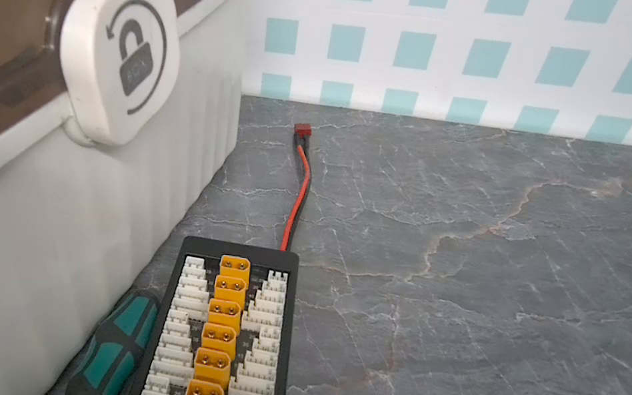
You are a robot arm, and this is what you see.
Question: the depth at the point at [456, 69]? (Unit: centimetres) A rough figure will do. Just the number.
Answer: 45

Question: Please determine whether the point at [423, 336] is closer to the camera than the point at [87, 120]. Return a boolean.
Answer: false

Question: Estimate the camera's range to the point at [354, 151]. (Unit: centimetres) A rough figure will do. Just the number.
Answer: 37

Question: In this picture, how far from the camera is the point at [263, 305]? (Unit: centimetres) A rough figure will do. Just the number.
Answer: 23

